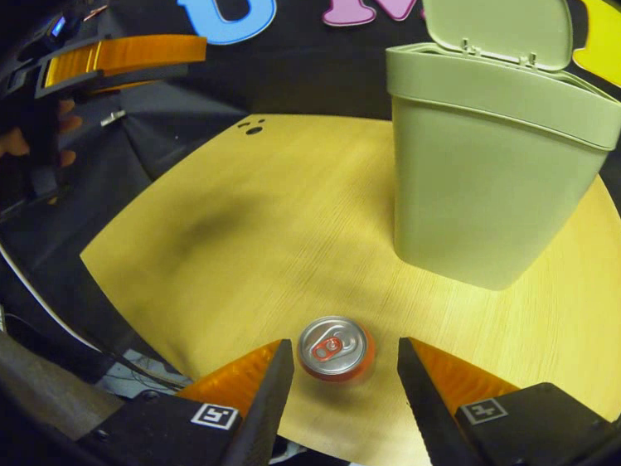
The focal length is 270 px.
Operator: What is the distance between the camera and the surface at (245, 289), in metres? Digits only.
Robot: 0.334
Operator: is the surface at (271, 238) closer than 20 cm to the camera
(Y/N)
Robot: N
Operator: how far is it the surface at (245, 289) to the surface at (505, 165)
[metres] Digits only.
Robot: 0.323
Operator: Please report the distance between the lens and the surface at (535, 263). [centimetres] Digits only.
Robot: 25.6
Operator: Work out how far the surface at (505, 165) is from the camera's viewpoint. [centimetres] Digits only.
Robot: 15.1
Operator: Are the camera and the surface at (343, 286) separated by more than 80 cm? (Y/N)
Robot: N
